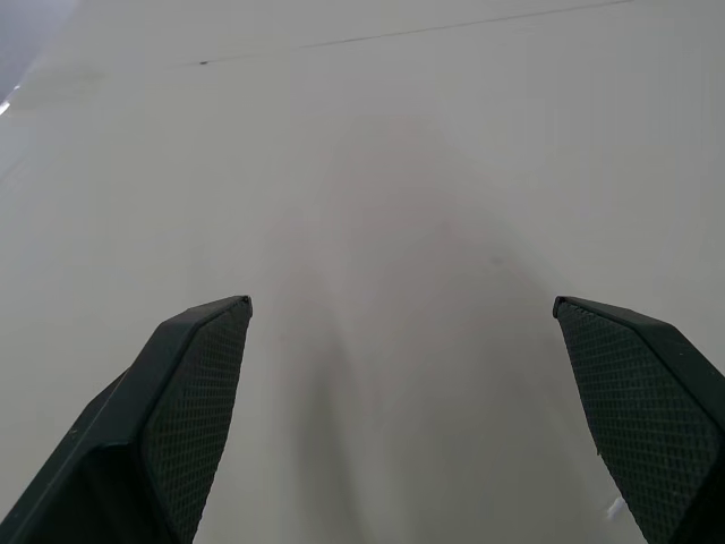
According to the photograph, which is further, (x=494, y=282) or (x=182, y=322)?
(x=494, y=282)

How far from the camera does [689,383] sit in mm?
62

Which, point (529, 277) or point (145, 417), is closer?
point (145, 417)

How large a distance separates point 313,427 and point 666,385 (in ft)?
0.307

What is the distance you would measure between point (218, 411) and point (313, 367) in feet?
0.213

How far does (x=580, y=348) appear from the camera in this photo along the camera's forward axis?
91 mm

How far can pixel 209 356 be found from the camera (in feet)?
0.250

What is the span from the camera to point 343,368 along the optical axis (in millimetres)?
143

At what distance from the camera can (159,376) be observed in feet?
0.206

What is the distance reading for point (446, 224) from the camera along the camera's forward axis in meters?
0.177

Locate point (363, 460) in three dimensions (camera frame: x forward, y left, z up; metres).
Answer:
(0.125, 0.000, -0.052)

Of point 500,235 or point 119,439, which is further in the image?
point 500,235

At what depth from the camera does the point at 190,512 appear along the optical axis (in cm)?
6.7

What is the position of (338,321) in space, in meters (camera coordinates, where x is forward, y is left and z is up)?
(0.154, 0.009, -0.016)

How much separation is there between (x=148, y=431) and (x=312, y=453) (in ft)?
0.252

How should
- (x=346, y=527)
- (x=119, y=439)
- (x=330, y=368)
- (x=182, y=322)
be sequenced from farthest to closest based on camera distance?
(x=330, y=368) → (x=346, y=527) → (x=182, y=322) → (x=119, y=439)

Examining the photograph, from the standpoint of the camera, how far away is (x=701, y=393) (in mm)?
60

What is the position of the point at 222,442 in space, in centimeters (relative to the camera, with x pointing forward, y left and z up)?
(8.2, 2.6, -3.1)

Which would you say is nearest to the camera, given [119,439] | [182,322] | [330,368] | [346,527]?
[119,439]

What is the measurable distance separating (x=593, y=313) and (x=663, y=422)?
0.084 ft

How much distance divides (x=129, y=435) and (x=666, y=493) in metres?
0.075

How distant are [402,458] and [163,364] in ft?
0.261

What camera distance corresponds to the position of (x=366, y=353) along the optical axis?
145mm
